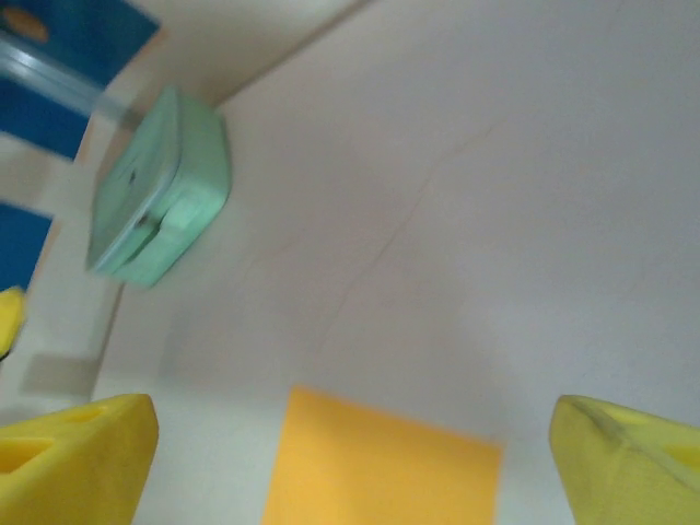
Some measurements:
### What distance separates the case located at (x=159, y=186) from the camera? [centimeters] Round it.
53

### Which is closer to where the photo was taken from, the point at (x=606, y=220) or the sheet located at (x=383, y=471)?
point at (x=606, y=220)

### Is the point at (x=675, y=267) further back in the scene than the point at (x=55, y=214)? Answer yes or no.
No.

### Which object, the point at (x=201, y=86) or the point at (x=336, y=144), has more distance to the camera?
point at (x=201, y=86)

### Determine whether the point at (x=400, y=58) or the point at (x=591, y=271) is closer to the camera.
point at (x=591, y=271)

